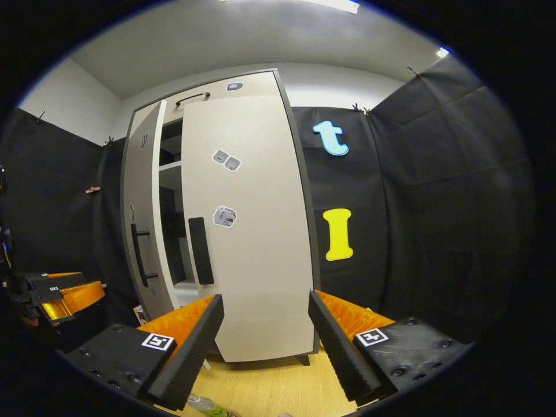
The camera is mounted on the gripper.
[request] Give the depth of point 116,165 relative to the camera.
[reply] 84.4 cm.
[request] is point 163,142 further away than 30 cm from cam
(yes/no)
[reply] Yes.
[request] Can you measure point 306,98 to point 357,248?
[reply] 128.1 cm.
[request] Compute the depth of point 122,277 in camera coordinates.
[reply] 77.1 cm.
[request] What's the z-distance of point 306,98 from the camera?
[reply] 122.4 cm.
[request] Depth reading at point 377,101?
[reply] 121.8 cm.
